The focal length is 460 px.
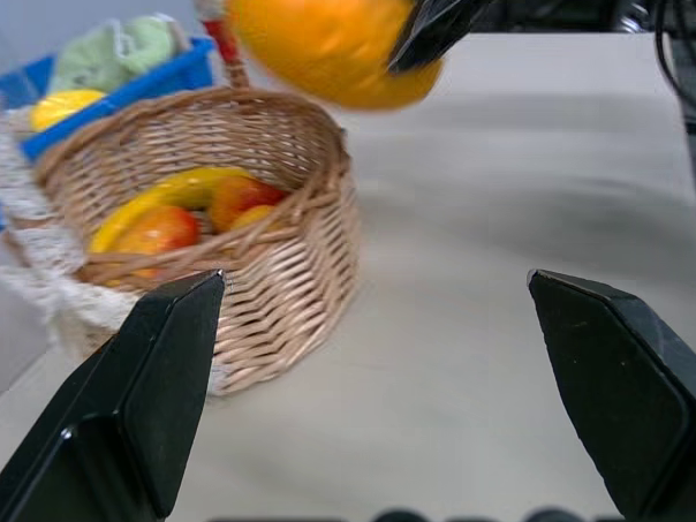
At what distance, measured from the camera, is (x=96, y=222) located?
314 millimetres

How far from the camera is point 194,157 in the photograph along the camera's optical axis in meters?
0.353

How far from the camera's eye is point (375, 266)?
1.047 ft

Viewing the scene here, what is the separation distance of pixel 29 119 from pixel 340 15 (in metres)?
0.545

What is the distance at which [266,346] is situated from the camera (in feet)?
0.799

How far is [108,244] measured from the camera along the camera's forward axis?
297 mm

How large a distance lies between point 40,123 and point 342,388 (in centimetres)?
46.2

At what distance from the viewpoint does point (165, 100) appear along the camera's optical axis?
0.326 meters

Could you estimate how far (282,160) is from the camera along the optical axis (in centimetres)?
34.5

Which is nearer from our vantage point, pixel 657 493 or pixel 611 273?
pixel 657 493

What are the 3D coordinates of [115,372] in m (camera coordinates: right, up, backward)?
(-0.032, -0.016, -0.062)

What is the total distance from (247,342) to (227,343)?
0.035 feet

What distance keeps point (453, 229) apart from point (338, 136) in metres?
0.121

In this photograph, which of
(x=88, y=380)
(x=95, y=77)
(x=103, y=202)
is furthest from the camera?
(x=95, y=77)

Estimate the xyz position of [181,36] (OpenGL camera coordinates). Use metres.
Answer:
(-0.217, 0.294, -0.587)

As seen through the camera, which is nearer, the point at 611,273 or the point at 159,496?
the point at 159,496

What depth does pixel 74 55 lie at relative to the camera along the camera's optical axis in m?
0.587

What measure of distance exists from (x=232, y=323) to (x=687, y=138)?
16.10 inches

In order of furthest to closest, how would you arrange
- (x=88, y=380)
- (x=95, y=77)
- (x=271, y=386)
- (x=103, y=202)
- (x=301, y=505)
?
1. (x=95, y=77)
2. (x=103, y=202)
3. (x=271, y=386)
4. (x=301, y=505)
5. (x=88, y=380)

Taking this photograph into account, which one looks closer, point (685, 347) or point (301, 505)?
point (685, 347)

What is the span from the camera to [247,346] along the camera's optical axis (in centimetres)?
23.6

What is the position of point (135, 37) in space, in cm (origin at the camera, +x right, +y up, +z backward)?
(-26.5, 27.9, -55.9)

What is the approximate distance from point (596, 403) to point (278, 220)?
159 millimetres
